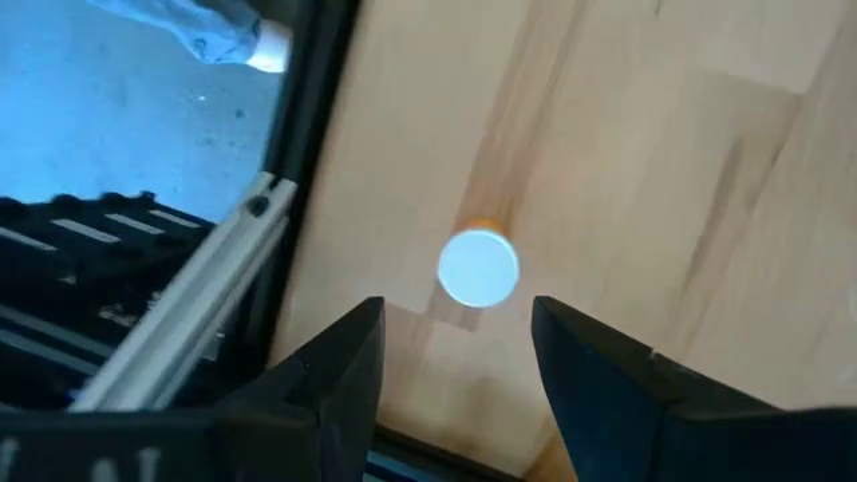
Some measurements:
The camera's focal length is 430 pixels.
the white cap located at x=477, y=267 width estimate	27 mm
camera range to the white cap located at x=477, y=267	144 mm
